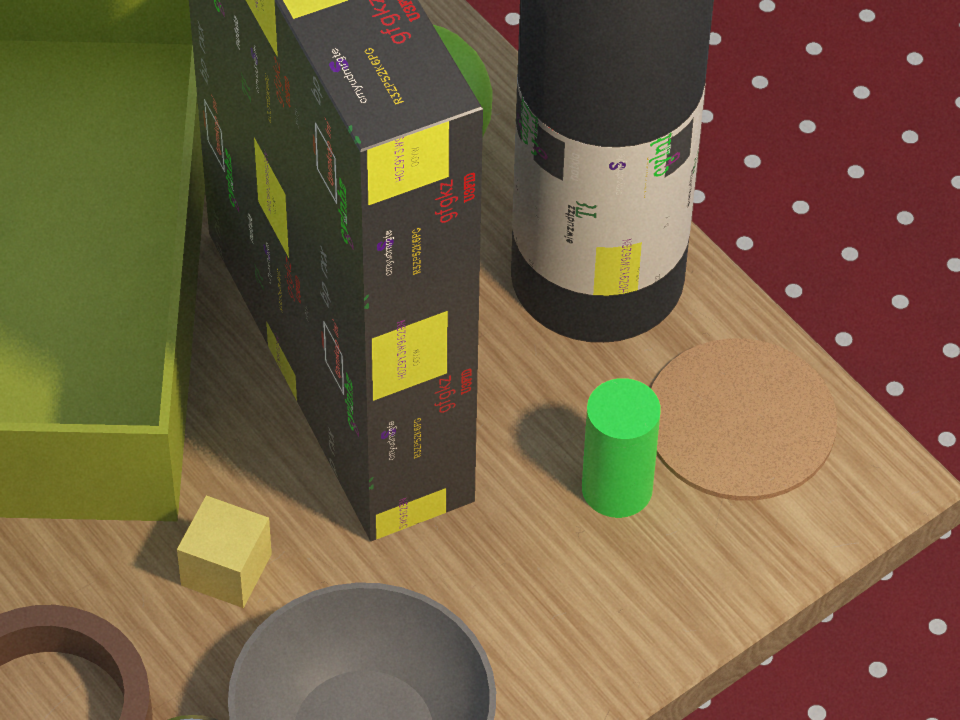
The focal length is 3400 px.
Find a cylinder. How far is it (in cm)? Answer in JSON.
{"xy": [620, 447], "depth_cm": 158.3}
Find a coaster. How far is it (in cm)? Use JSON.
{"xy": [743, 419], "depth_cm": 166.2}
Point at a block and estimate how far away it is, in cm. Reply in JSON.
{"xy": [224, 551], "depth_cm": 158.1}
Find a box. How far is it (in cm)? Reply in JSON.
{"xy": [353, 232], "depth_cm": 143.8}
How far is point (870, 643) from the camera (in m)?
2.355
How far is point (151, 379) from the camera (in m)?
1.672
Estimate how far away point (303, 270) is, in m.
1.553
